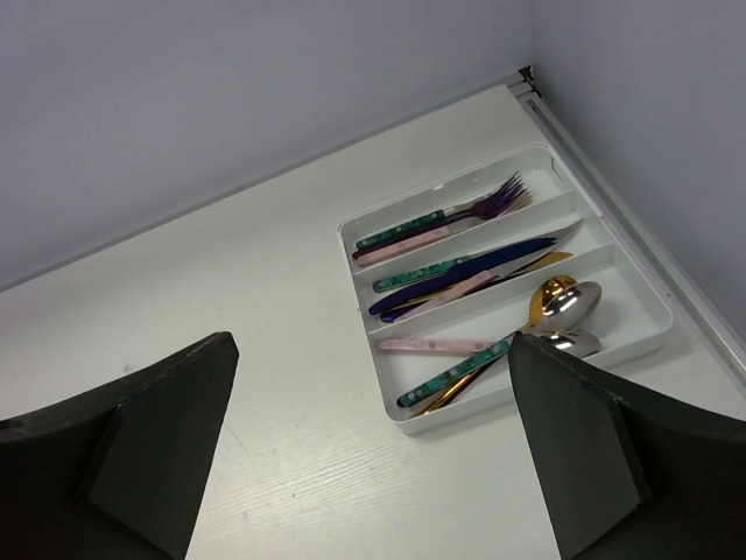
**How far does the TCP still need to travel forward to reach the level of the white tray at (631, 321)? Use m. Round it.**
0.17 metres

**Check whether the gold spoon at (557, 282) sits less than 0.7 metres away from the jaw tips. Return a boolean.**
true

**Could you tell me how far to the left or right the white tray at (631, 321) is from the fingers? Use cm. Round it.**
24 centimetres to the right

